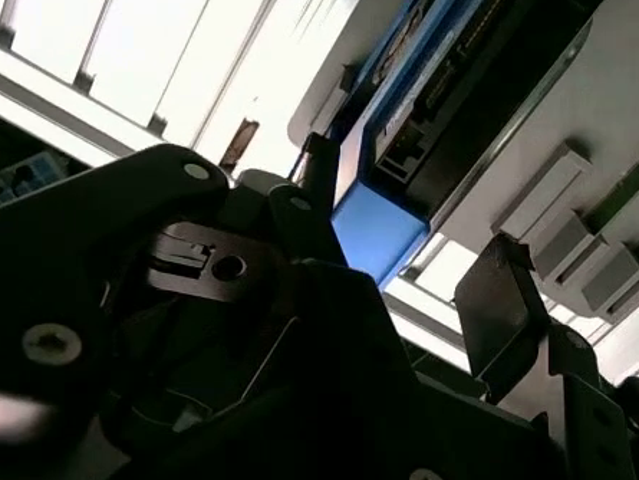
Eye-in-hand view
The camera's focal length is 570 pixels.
Checking the spot at pixel 411,217 against the tabletop near 119,12, the farther from the camera turns out to be the tabletop near 119,12.
Depth comparison of the spot at pixel 378,42 and the disk near 478,69: the farther is the spot at pixel 378,42.
From the lens, the spot at pixel 204,38 is about 27.2 cm away.
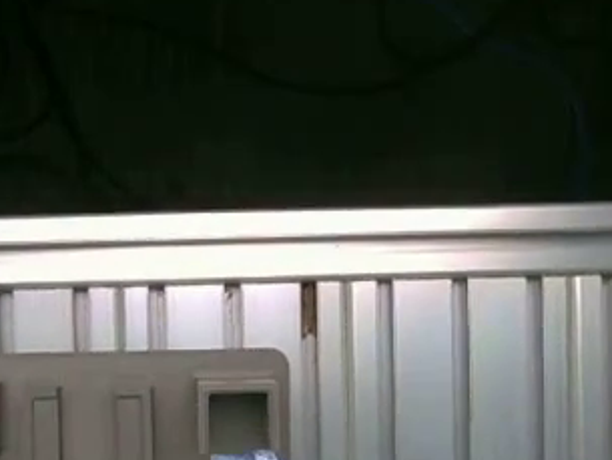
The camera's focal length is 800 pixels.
Checking the spot at pixel 109,51 against the spot at pixel 247,268, the farther from the camera turns out to be the spot at pixel 109,51.
Depth comparison of the spot at pixel 163,91 and the spot at pixel 99,352: the farther is the spot at pixel 163,91.
From the lens, the spot at pixel 322,71 is about 127.0 cm away.
